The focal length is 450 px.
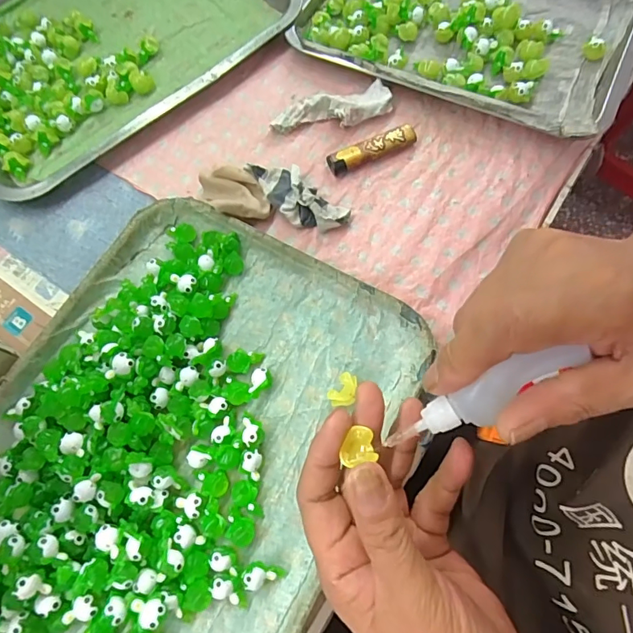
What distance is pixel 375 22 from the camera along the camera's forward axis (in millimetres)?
427

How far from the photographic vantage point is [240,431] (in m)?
0.32

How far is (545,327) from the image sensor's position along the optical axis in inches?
7.02

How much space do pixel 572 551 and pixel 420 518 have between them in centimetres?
9.0

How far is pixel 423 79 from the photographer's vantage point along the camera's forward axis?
399mm

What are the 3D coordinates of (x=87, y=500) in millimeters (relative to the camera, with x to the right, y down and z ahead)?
(-143, 115, 287)

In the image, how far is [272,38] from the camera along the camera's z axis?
1.408ft

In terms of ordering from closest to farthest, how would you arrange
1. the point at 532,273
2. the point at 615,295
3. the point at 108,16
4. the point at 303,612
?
the point at 615,295
the point at 532,273
the point at 303,612
the point at 108,16

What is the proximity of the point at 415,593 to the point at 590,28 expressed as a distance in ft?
1.65

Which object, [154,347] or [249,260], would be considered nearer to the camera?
[154,347]

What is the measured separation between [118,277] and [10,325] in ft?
0.31

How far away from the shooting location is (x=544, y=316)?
17.8 cm

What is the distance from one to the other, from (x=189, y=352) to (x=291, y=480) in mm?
115

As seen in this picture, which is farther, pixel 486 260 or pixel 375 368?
pixel 486 260

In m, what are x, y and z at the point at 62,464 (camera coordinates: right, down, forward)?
(-0.160, 0.093, 0.288)

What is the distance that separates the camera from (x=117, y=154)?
16.22 inches

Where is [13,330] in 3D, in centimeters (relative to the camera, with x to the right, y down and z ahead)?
(-24.3, 1.1, 36.4)

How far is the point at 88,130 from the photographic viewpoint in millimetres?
422

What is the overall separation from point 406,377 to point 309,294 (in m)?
0.10

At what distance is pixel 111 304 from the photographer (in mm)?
340

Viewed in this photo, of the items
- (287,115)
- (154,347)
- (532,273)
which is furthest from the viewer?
(287,115)

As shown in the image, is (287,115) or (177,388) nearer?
(177,388)

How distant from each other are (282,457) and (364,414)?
0.345ft
